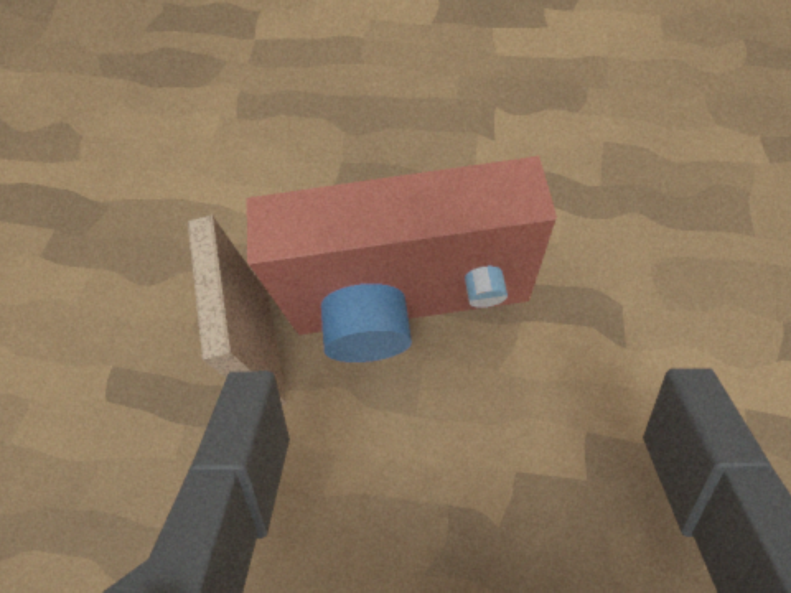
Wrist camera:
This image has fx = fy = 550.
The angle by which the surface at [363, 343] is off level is 90°.
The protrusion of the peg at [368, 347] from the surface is 0.7 inches.
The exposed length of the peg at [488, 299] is 0.4 inches.
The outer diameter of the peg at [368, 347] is 1.2 inches.
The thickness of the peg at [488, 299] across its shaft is 0.5 inches.
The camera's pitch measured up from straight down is 25°.
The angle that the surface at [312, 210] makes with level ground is 0°.
